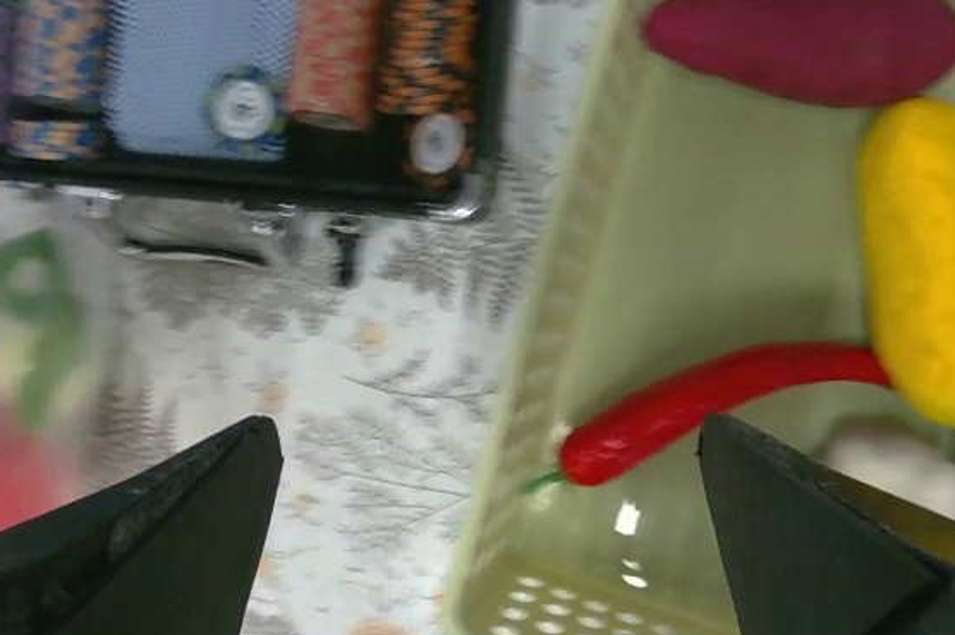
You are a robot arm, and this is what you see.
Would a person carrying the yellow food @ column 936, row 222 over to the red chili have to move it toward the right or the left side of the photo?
left

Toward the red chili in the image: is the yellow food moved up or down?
down

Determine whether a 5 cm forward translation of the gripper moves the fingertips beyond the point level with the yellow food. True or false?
false

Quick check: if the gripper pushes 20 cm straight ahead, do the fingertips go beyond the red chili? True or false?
true

